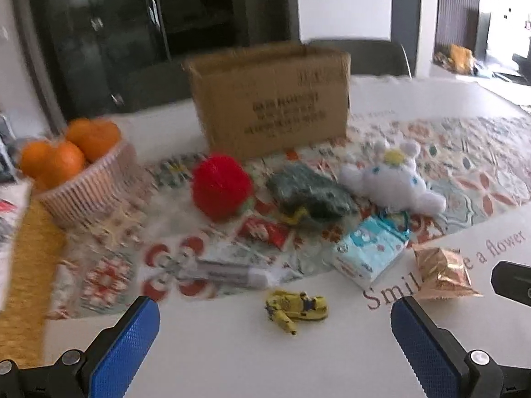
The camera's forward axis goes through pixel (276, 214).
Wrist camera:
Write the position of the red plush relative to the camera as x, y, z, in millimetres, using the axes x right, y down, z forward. (-62, -38, 316)
